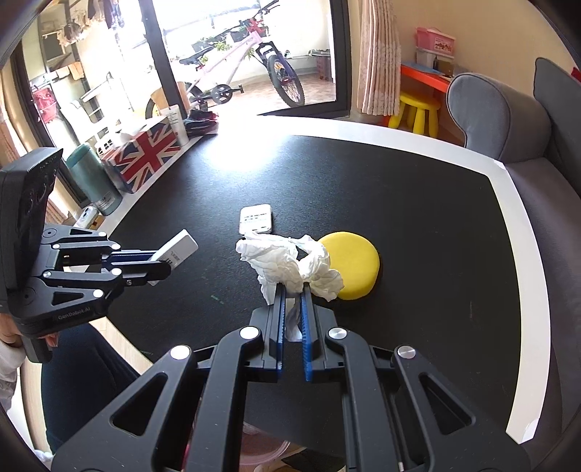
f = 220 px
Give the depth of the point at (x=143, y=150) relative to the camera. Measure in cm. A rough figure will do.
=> 37 centimetres.
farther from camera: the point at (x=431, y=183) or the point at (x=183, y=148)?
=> The point at (x=183, y=148).
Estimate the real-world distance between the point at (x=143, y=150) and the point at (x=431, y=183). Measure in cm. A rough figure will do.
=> 54 centimetres.
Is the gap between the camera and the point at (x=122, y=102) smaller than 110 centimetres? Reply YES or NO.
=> NO.
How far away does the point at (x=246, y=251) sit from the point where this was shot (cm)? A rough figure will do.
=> 12 centimetres.
